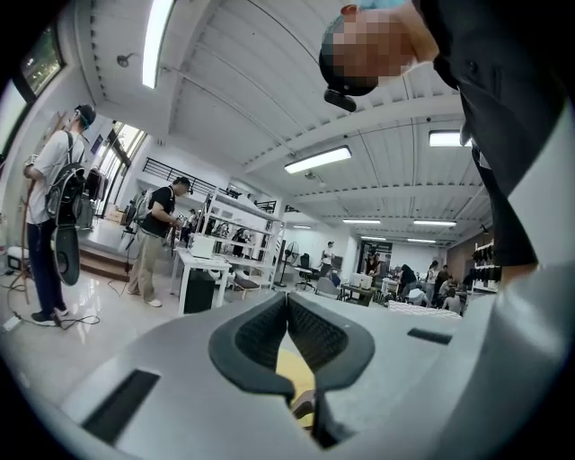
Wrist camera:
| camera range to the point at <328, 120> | 1.57 meters |
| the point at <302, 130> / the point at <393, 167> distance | 1.82 meters |
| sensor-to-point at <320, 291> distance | 2.50 meters |
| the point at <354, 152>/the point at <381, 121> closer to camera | the point at <381, 121> |
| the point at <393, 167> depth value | 2.01 meters |
